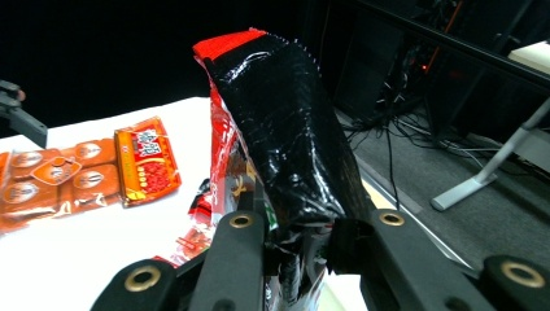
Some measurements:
Query: What distance is the point at [437, 184] from the camera at? Tell me briefly.
Result: Roughly 1.51 metres.
Query: Give me the range from the camera to the point at [42, 264]. Tell me briefly.
Result: About 0.34 metres from the camera.
Query: distance from camera to the point at [62, 92]? Tell me briefly.
Result: Roughly 1.10 metres.
Query: how far away is the point at [455, 14] from the camera in this shot
Tell me briefly.
Result: Maybe 1.60 metres.
Query: Is the point at [400, 68] farther from the camera than the point at [78, 44]?
Result: Yep.
Query: How much distance separates the camera from the point at [515, 152]? Answer in a sentence.
Result: The camera is 1.37 metres from the point at [515, 152].
